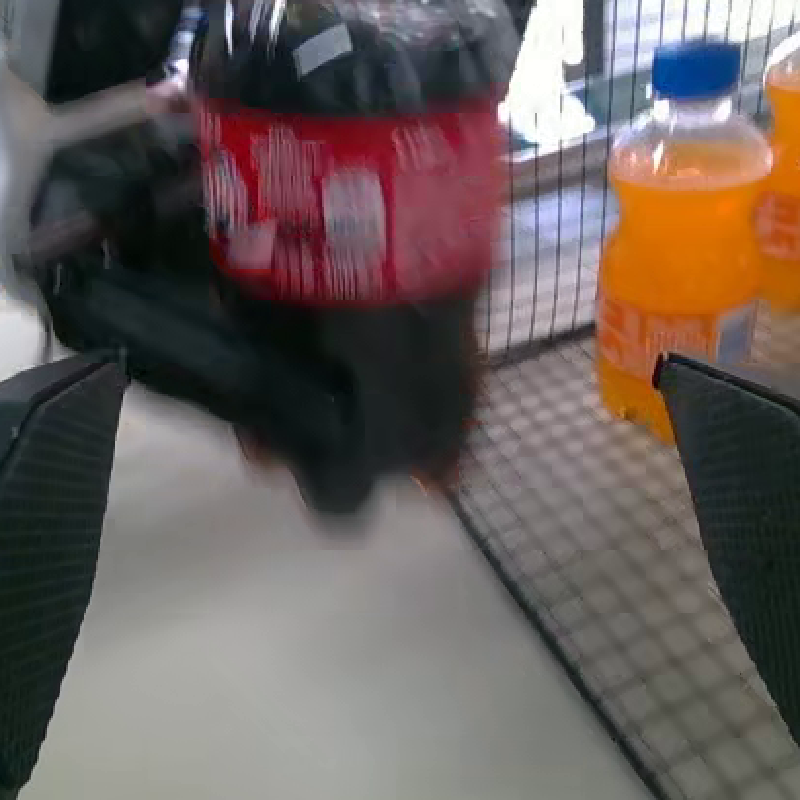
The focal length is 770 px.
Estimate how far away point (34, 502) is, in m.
0.07
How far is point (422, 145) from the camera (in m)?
0.13
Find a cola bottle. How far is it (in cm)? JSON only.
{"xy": [358, 49], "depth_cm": 12.2}
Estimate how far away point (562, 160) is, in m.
0.48
